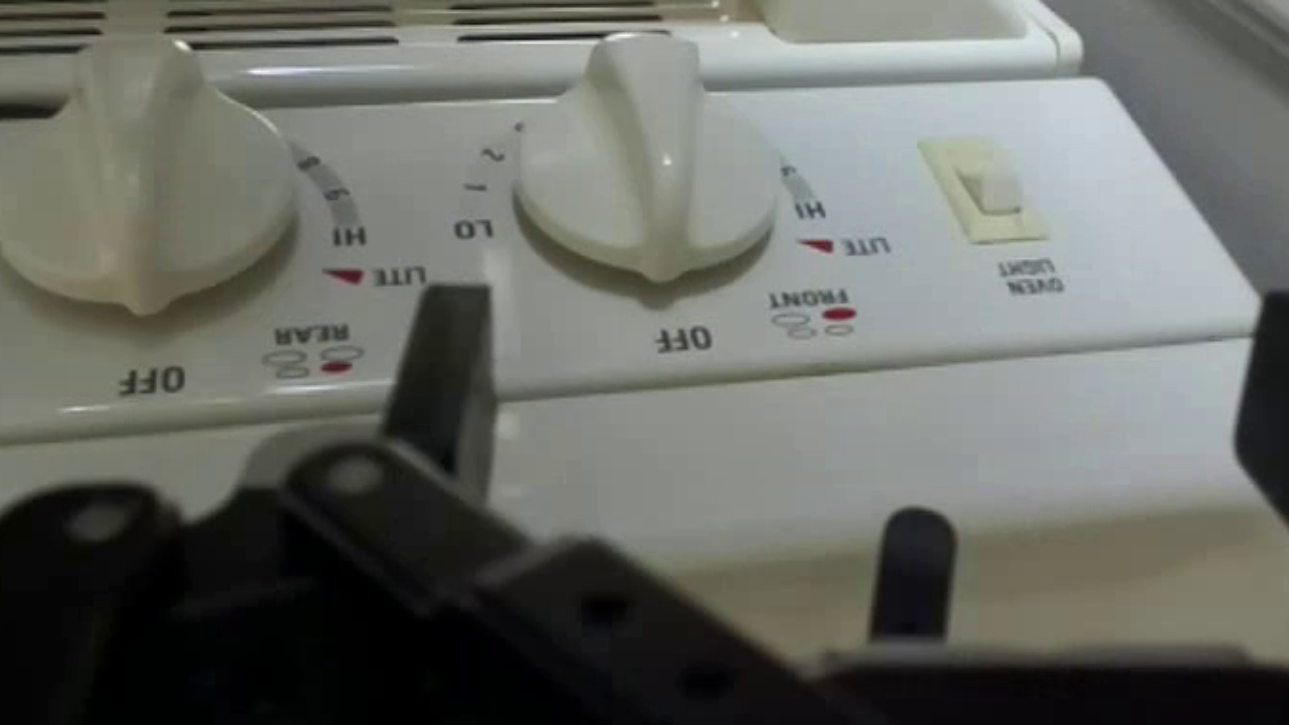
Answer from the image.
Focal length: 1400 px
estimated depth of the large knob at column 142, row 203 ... 22cm
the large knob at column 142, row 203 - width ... 4cm
